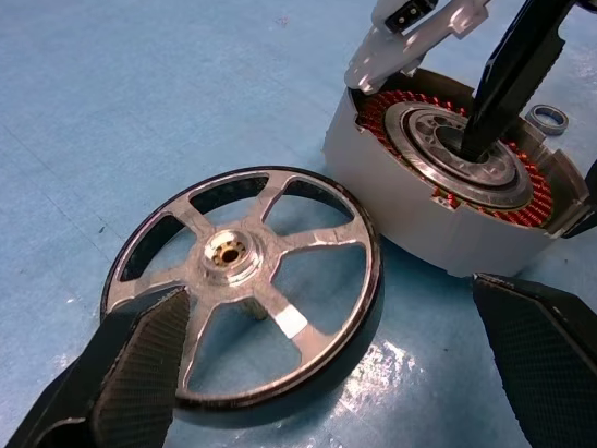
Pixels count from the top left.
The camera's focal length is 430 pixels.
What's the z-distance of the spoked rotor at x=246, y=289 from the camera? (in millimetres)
About 116 mm
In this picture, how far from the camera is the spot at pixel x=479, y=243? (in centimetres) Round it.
About 13 cm
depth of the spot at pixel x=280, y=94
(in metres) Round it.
About 0.22 m
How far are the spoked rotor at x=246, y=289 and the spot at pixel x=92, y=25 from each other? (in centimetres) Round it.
About 20 cm
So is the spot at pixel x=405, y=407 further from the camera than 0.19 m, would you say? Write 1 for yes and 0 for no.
0
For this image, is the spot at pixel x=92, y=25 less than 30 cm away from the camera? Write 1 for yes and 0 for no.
1
